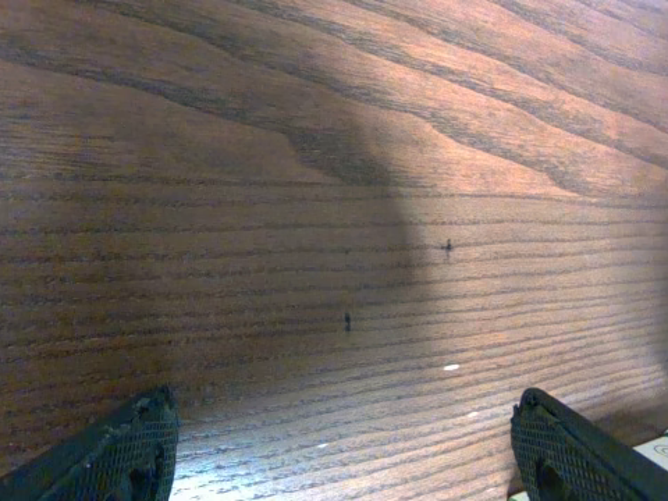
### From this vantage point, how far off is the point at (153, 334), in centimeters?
The point at (153, 334) sits about 9.7 cm away.

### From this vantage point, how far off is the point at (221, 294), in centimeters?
The point at (221, 294) sits about 10.4 cm away.

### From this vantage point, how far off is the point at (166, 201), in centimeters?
The point at (166, 201) sits about 9.8 cm away.

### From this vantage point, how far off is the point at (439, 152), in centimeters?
The point at (439, 152) sits about 13.1 cm away.

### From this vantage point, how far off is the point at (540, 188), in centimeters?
The point at (540, 188) sits about 15.0 cm away.

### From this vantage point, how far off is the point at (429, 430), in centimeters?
The point at (429, 430) sits about 13.0 cm away.

